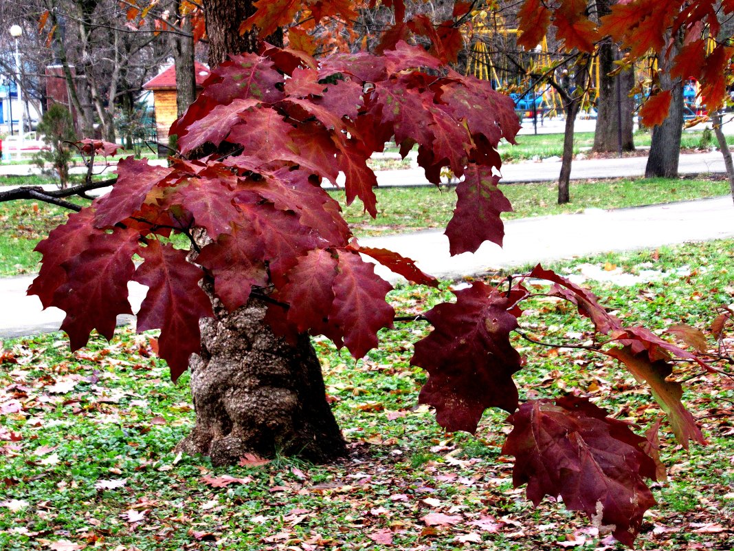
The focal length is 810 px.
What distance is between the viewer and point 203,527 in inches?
144

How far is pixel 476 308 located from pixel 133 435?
376 centimetres

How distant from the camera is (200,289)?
138cm

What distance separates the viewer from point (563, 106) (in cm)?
831

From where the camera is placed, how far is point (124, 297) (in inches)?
53.2

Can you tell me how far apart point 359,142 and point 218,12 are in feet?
8.41

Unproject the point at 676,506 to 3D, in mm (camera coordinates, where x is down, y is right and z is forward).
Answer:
(994, 1333, 3500)

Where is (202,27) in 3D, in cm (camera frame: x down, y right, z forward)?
(-169, -112, 553)

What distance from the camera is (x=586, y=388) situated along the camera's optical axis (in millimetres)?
5227

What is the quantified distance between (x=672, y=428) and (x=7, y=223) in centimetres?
1350

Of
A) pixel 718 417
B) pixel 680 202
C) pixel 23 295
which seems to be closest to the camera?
pixel 718 417

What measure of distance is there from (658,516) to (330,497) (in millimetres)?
1487

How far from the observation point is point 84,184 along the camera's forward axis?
2.01 meters

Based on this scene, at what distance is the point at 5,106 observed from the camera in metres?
64.3

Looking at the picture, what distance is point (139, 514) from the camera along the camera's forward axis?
12.5ft

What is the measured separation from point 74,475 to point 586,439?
336cm

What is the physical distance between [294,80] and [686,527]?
2592 millimetres

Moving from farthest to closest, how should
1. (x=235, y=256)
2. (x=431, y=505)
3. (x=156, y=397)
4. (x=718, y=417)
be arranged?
(x=156, y=397), (x=718, y=417), (x=431, y=505), (x=235, y=256)

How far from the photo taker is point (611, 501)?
152 centimetres

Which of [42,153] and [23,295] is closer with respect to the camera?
[23,295]

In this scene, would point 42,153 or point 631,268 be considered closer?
point 631,268

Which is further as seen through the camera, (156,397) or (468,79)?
(156,397)

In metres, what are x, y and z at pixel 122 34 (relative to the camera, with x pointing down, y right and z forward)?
(-9.96, -10.11, 33.66)
